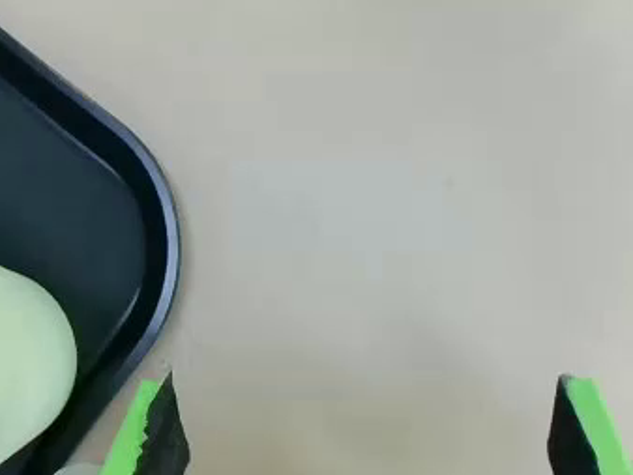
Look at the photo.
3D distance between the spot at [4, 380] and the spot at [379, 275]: 6 inches
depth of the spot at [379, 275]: 10 inches
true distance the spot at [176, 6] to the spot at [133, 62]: 1 inch
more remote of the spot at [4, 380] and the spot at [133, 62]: the spot at [133, 62]
